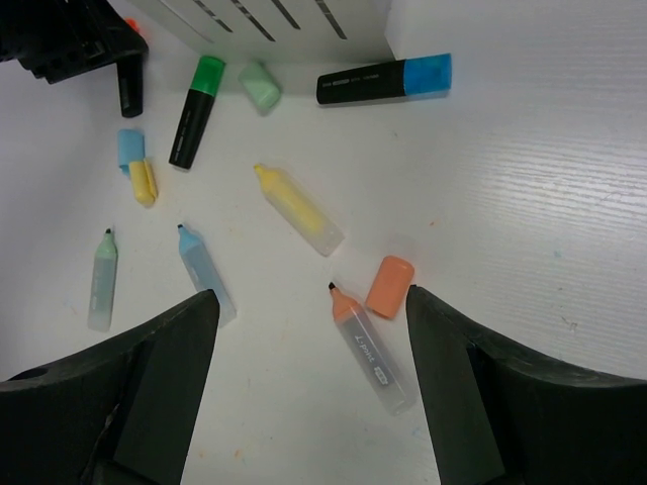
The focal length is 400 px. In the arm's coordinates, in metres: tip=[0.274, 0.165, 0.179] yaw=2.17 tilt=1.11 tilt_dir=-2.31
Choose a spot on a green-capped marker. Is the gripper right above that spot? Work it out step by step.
Green-capped marker: pixel (200, 96)
Where the gripper would land: (408, 307)
Gap right in the picture ≈ -0.177 m
Gap up in the picture ≈ 0.195 m
Picture right, in the arm's axes = (cos(yaw), sin(yaw)) = (cos(2.17), sin(2.17)) = (-0.564, 0.826)
Picture up, in the arm's axes = (-sin(yaw), cos(yaw)) = (-0.826, -0.564)
Move = gap right × picture right + gap up × picture up = -0.177 × (-0.564, 0.826) + 0.195 × (-0.826, -0.564) = (-0.061, -0.256) m
New position = tip + move = (0.274, 0.165) + (-0.061, -0.256) = (0.213, -0.091) m
Length of the move = √((-0.061)² + (-0.256)²) = 0.263 m
Lined up (within 0.02 m)? 0.263 ≥ 0.02, so no
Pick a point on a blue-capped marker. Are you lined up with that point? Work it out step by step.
Blue-capped marker: pixel (421, 75)
Where the gripper would land: (408, 307)
Gap right in the picture ≈ 0.023 m
Gap up in the picture ≈ 0.163 m
Picture right, in the arm's axes = (cos(yaw), sin(yaw)) = (cos(2.17), sin(2.17)) = (-0.564, 0.826)
Picture up, in the arm's axes = (-sin(yaw), cos(yaw)) = (-0.826, -0.564)
Move = gap right × picture right + gap up × picture up = 0.023 × (-0.564, 0.826) + 0.163 × (-0.826, -0.564) = (-0.148, -0.073) m
New position = tip + move = (0.274, 0.165) + (-0.148, -0.073) = (0.126, 0.092) m
Length of the move = √((-0.148)² + (-0.073)²) = 0.165 m
Lined up (within 0.02 m)? 0.165 ≥ 0.02, so no
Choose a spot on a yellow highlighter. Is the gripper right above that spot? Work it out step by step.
Yellow highlighter: pixel (279, 187)
Where the gripper would land: (408, 307)
Gap right in the picture ≈ -0.098 m
Gap up in the picture ≈ 0.098 m
Picture right, in the arm's axes = (cos(yaw), sin(yaw)) = (cos(2.17), sin(2.17)) = (-0.564, 0.826)
Picture up, in the arm's axes = (-sin(yaw), cos(yaw)) = (-0.826, -0.564)
Move = gap right × picture right + gap up × picture up = -0.098 × (-0.564, 0.826) + 0.098 × (-0.826, -0.564) = (-0.026, -0.136) m
New position = tip + move = (0.274, 0.165) + (-0.026, -0.136) = (0.248, 0.029) m
Length of the move = √((-0.026)² + (-0.136)²) = 0.138 m
Lined up (within 0.02 m)? 0.138 ≥ 0.02, so no
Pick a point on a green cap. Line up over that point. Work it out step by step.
Green cap: pixel (207, 76)
Where the gripper would land: (408, 307)
Gap right in the picture ≈ -0.169 m
Gap up in the picture ≈ 0.214 m
Picture right, in the arm's axes = (cos(yaw), sin(yaw)) = (cos(2.17), sin(2.17)) = (-0.564, 0.826)
Picture up, in the arm's axes = (-sin(yaw), cos(yaw)) = (-0.826, -0.564)
Move = gap right × picture right + gap up × picture up = -0.169 × (-0.564, 0.826) + 0.214 × (-0.826, -0.564) = (-0.081, -0.260) m
New position = tip + move = (0.274, 0.165) + (-0.081, -0.260) = (0.193, -0.095) m
Length of the move = √((-0.081)² + (-0.260)²) = 0.272 m
Lined up before the move (within 0.02 m)? 0.272 ≥ 0.02, so no
